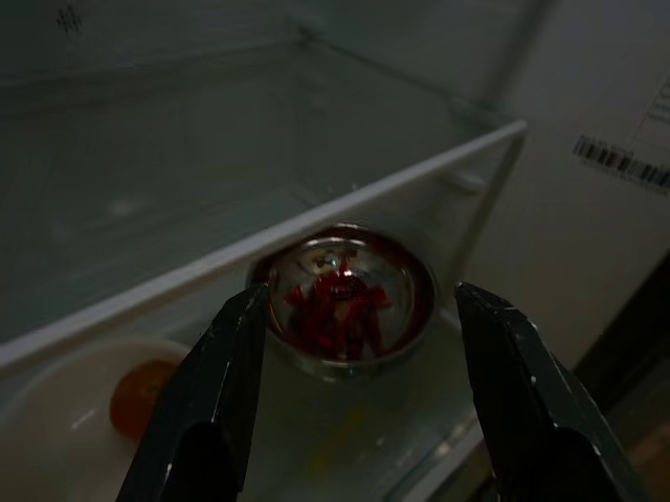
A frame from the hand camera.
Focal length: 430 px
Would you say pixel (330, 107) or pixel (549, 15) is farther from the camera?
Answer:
pixel (330, 107)
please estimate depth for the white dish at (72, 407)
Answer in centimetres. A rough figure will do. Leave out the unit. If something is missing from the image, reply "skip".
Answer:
31
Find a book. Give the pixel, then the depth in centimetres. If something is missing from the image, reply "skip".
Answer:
skip
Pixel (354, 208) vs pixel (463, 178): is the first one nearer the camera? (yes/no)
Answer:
yes
